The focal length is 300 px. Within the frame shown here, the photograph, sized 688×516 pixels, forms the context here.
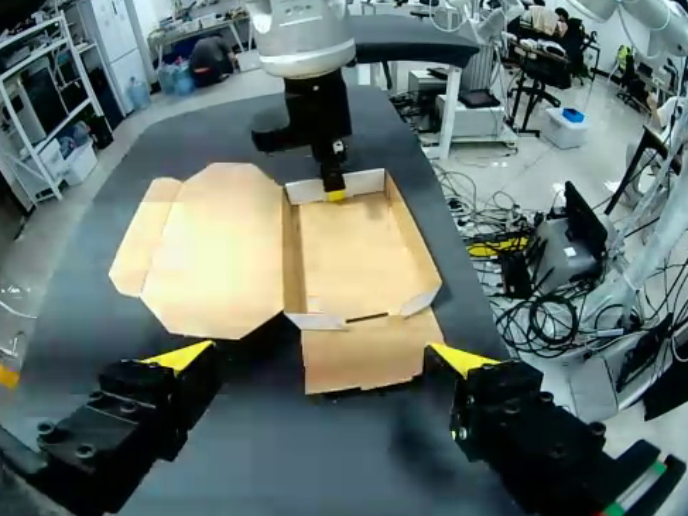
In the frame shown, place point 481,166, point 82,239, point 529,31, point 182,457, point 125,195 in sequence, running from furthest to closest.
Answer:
1. point 529,31
2. point 481,166
3. point 125,195
4. point 82,239
5. point 182,457

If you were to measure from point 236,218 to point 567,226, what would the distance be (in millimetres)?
1164

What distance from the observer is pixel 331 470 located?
213mm

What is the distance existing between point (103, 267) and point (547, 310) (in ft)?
4.31

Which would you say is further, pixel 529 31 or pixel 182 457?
pixel 529 31

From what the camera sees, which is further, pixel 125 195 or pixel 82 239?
pixel 125 195

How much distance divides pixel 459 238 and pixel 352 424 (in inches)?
10.12

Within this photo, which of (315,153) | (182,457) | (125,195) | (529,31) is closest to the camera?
(182,457)

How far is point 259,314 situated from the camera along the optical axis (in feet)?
0.83

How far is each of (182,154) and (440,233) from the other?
20.63 inches

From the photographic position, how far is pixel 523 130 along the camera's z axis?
1.93 meters

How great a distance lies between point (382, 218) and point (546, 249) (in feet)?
3.04

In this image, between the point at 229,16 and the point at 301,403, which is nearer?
the point at 301,403

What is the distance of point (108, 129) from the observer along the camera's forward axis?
233.0cm

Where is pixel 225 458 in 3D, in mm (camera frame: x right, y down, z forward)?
(-105, 189, 215)

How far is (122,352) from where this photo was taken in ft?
0.91

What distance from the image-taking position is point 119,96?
2570 mm

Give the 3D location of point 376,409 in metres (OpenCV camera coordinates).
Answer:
(0.031, 0.138, 0.247)

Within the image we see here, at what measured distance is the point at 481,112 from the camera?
5.229 feet

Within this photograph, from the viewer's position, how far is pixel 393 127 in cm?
54.3

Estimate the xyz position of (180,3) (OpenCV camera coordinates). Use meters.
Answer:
(-2.447, -3.895, 2.784)

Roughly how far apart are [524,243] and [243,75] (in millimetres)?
3626

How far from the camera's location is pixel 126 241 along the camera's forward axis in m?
0.26
